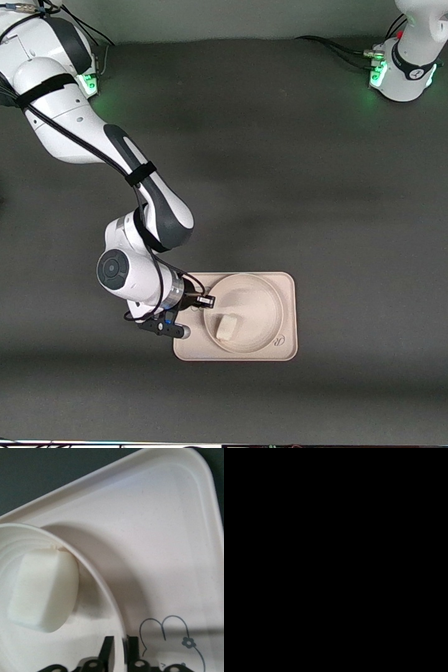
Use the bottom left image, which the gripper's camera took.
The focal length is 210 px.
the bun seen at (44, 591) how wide 4.5 centimeters
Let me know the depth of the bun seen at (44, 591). The bun seen at (44, 591) sits about 14.7 centimeters away.
